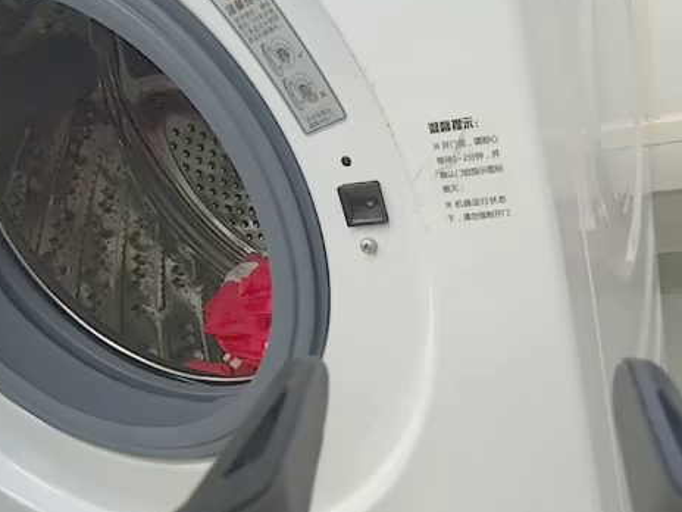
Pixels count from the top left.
> Compute the depth of the surface at column 321, row 169 in camera coordinates.
1. 34 centimetres
2. 52 centimetres
1. 34 centimetres
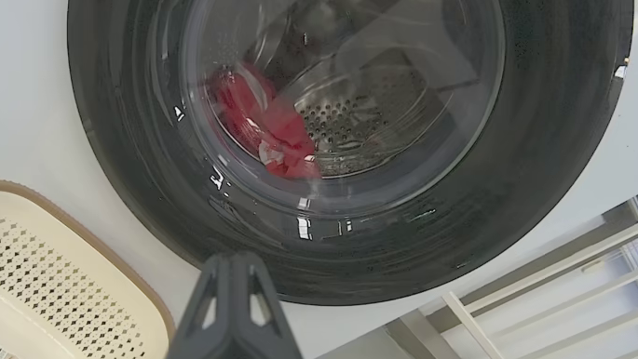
> Compute the depth of the surface at column 127, row 358 in camera coordinates.
1. 24 centimetres
2. 12 centimetres
3. 6 centimetres
4. 49 centimetres
4. 49 centimetres
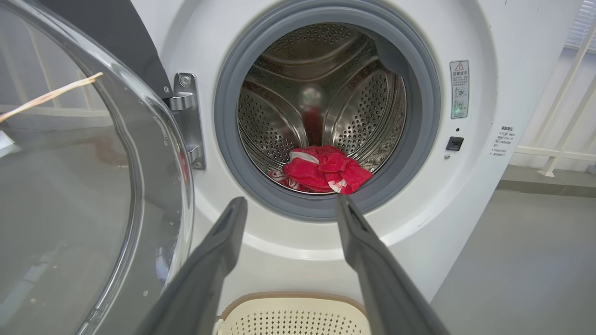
> Compute the depth of the surface at column 271, row 220 in camera coordinates.
1. 21 centimetres
2. 72 centimetres
3. 39 centimetres
3. 39 centimetres
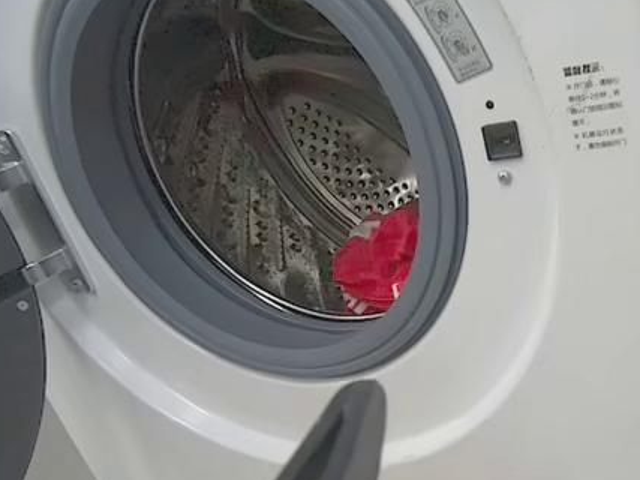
> Compute the depth of the surface at column 57, row 200 in camera coordinates.
1. 62 centimetres
2. 108 centimetres
1. 62 centimetres
